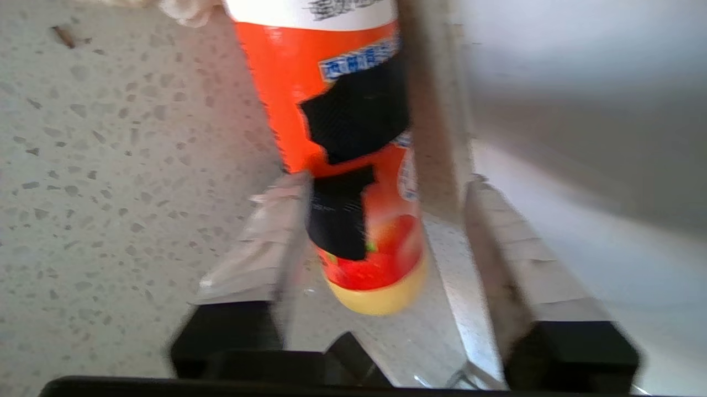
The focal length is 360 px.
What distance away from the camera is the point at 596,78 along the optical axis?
128 mm

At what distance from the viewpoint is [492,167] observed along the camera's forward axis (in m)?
0.190

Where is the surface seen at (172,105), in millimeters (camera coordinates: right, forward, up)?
(-64, 125, 34)

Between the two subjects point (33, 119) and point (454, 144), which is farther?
point (454, 144)

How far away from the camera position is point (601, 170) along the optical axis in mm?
153

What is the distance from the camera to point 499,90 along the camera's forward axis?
15.6 centimetres

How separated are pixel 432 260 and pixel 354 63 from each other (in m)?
0.197

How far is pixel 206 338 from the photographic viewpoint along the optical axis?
70 millimetres

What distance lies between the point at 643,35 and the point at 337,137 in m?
0.101

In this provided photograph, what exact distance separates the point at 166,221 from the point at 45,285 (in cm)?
4.1

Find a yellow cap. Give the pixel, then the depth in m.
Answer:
[381, 295], 0.164 m

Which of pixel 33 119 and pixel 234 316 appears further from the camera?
pixel 33 119

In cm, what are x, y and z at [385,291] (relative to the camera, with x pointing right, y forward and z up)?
(1.3, 16.3, -4.1)

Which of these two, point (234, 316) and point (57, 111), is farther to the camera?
point (57, 111)

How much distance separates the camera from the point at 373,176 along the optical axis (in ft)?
0.436

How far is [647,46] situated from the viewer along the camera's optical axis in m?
0.113

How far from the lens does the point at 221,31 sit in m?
0.127

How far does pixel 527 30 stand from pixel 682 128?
64 mm
